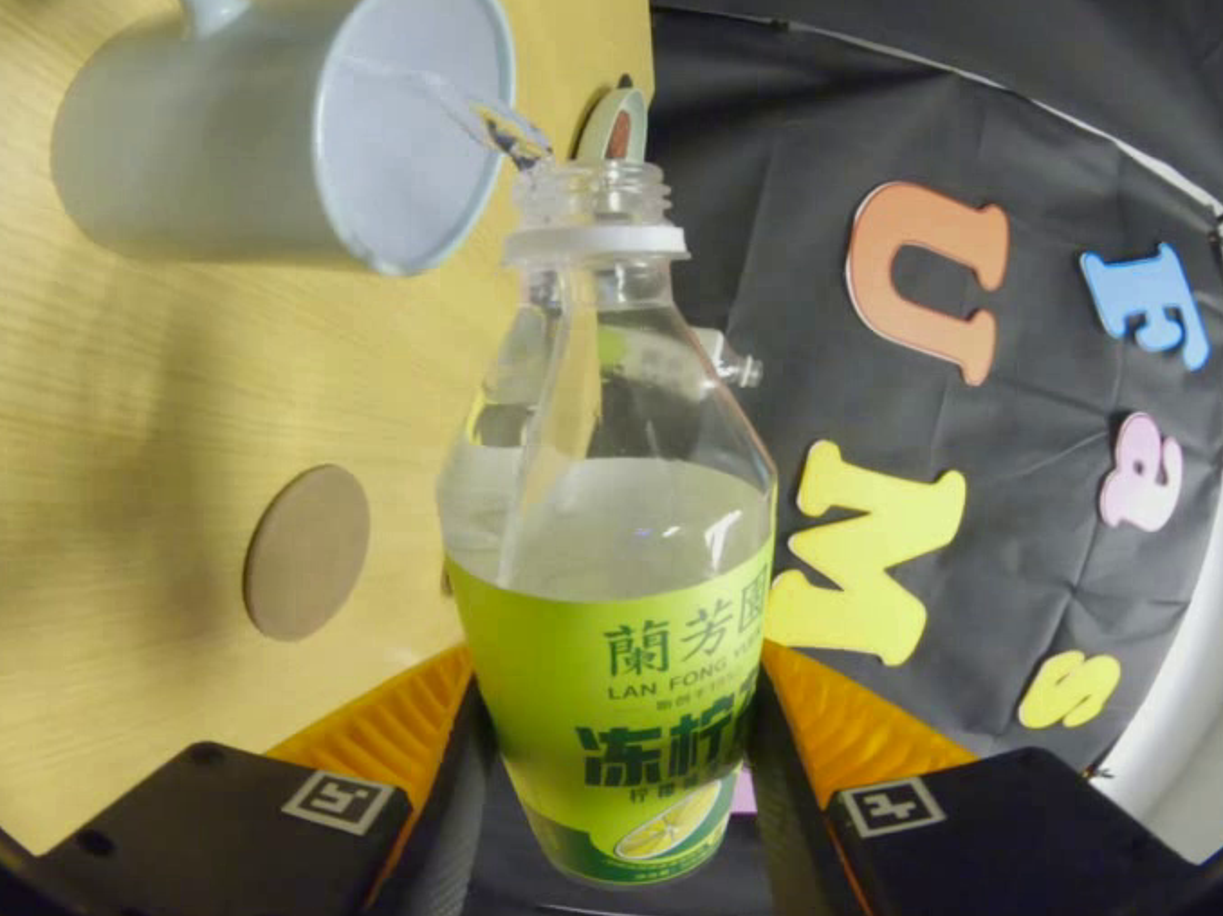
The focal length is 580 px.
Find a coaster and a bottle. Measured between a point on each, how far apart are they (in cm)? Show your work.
Coaster: pixel (307, 550), depth ≈ 30.5 cm
Bottle: pixel (614, 547), depth ≈ 8.6 cm
Gap in the image plane ≈ 20.6 cm
Depth gap = 30.5 - 8.6 = 21.9 cm
Total distance = √(gap in the image plane² + depth gap²) = √(20.6² + 21.9²) = 30.1 cm
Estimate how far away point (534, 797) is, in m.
0.107
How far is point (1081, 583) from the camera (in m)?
0.726
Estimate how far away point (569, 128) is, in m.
0.535
